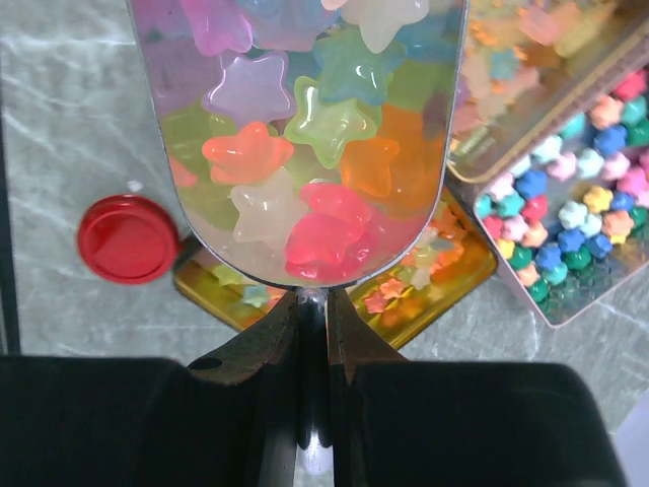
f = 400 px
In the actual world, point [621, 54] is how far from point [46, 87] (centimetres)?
35 centimetres
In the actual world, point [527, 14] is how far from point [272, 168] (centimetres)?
24 centimetres
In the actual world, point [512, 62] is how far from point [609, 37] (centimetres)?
6 centimetres
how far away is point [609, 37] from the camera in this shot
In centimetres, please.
26 centimetres
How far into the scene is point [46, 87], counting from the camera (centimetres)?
23 centimetres
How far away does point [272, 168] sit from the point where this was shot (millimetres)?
101 millimetres
